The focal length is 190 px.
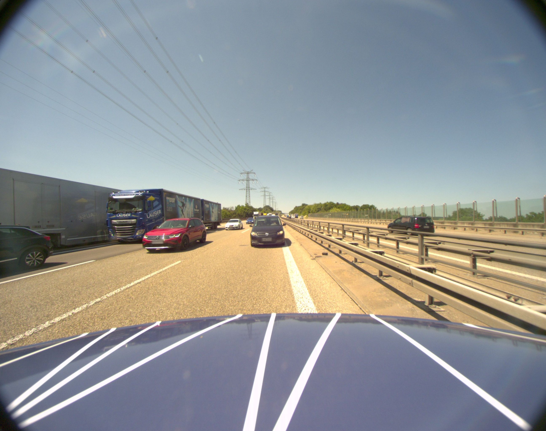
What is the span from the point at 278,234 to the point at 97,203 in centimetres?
1295

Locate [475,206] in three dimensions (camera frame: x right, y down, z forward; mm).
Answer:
(24084, -1280, 22935)

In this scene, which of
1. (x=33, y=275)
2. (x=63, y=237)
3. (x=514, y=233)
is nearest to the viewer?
(x=33, y=275)

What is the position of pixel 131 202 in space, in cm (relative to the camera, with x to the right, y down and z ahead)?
(-928, -102, 1251)

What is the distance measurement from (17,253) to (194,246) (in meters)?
6.42

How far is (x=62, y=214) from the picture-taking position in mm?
10939

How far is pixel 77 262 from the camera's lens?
786 centimetres

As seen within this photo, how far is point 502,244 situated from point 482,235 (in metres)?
9.02

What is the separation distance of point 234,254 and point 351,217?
2300 inches

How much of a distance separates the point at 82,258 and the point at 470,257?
1399cm

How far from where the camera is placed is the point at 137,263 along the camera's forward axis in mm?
7476

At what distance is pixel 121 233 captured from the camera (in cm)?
1241

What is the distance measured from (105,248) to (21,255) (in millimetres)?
6078

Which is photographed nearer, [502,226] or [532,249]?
[532,249]

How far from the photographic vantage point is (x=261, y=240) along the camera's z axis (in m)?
9.10

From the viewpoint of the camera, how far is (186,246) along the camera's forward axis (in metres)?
9.63

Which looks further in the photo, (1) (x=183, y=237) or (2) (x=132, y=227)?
(2) (x=132, y=227)

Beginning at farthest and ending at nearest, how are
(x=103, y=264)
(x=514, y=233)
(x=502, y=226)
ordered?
(x=502, y=226) > (x=514, y=233) > (x=103, y=264)

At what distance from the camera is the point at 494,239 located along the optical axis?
14.8m

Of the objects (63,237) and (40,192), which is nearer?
(40,192)

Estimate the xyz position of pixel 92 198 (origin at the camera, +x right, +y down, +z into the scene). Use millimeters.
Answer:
(-12120, -1305, 12808)

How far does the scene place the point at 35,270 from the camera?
21.0ft

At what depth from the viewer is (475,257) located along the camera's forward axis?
4.18 meters
